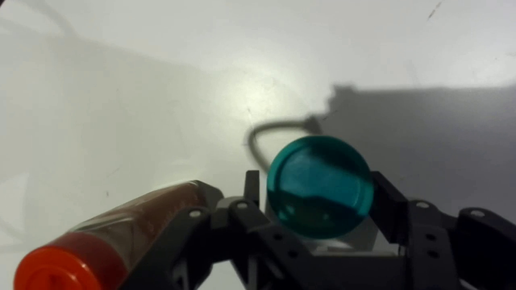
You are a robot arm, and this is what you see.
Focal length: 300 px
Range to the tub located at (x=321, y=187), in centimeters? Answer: Somewhere near 14.3 centimeters.
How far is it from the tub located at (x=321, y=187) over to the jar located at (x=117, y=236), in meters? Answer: approx 0.095 meters
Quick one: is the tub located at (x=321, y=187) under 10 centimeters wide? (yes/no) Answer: yes
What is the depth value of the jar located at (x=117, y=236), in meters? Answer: Roughly 0.131 meters from the viewpoint.
